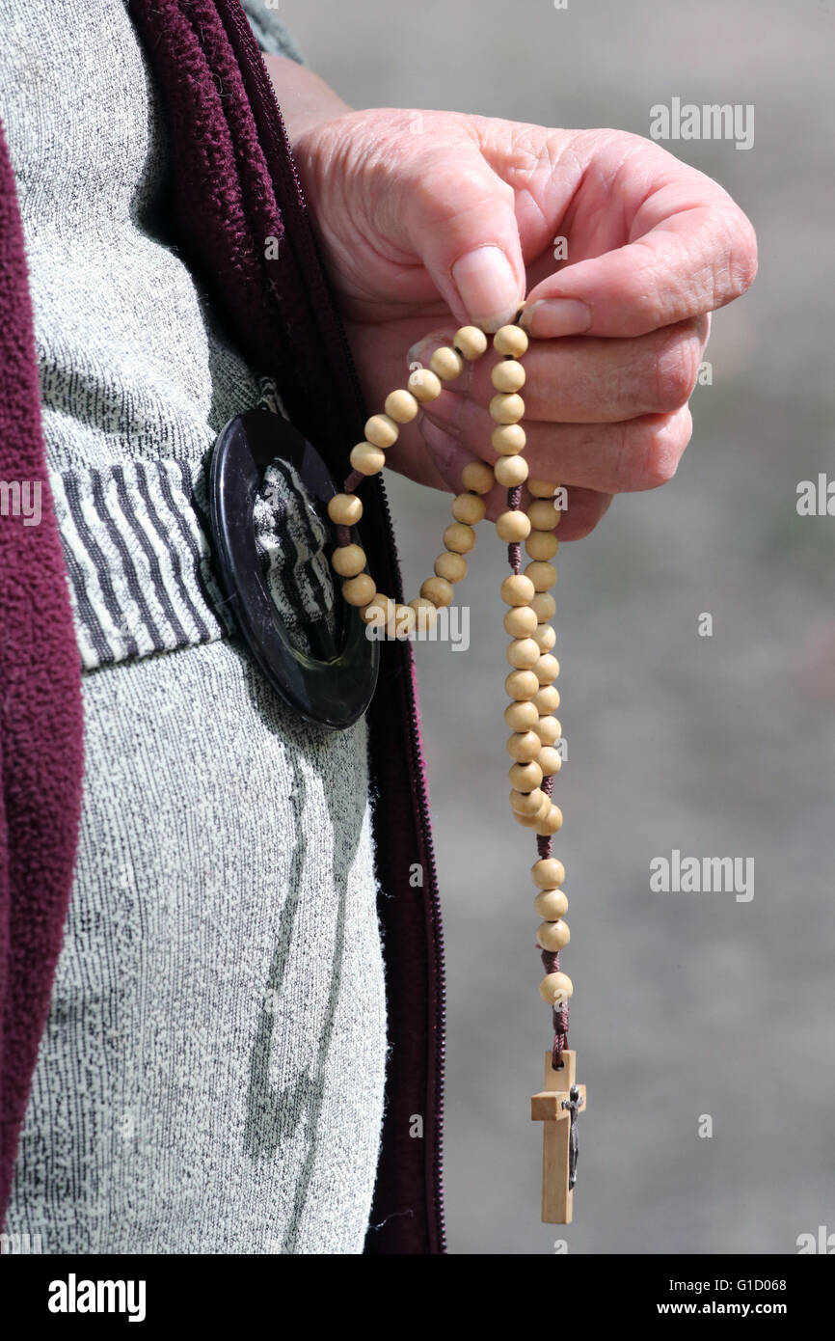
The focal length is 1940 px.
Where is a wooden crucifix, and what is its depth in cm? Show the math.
Location: (559, 1136)
Edges: (556, 1223), (566, 1051)
Span in the image = sqrt((566 - 556)**2 + (1223 - 1051)**2) = 172 px
Physical span ~ 4.1 cm
Depth = focal length * physical span / span in the image = 1940 * 4.1 / 172 = 46.2 cm
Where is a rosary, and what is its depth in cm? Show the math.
Location: (523, 673)
Edges: (443, 351), (570, 1217)
Span in the image = sqrt((570 - 443)**2 + (1217 - 351)**2) = 875 px
Physical span ~ 19.9 cm
Depth = focal length * physical span / span in the image = 1940 * 19.9 / 875 = 44.1 cm
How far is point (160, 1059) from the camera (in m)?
0.37
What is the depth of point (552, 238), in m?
0.46
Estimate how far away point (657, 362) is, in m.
0.41
